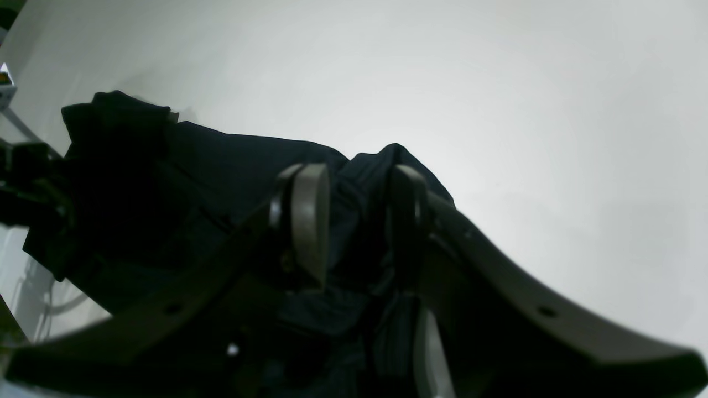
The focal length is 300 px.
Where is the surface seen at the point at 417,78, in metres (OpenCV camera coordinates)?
(0.054, -0.106, 0.265)

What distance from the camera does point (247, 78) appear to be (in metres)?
0.33

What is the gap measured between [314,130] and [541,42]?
202mm

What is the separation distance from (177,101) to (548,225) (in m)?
0.39

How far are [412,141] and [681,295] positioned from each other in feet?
0.66

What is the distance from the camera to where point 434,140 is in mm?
249

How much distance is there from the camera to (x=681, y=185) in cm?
19.4

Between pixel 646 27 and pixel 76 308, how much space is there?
59.9 centimetres

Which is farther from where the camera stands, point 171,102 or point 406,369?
point 171,102

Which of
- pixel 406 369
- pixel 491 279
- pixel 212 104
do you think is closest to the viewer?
pixel 491 279

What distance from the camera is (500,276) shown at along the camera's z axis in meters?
0.06

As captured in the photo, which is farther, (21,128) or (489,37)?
(21,128)

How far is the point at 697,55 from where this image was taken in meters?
0.20

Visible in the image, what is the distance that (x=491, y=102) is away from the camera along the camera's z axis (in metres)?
0.24

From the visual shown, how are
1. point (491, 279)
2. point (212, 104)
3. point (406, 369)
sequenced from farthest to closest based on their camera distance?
point (212, 104) → point (406, 369) → point (491, 279)

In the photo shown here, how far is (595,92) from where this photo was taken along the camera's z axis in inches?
8.68

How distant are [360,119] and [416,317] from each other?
0.558ft

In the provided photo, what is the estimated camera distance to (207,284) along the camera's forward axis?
0.06m

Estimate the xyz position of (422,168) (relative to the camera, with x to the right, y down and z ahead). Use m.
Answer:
(0.054, -0.025, 0.242)

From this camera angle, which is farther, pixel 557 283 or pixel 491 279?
pixel 557 283

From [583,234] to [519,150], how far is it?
7.2 cm

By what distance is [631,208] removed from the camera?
0.655 feet

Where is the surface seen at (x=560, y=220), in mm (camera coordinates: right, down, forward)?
(143, 15, 210)
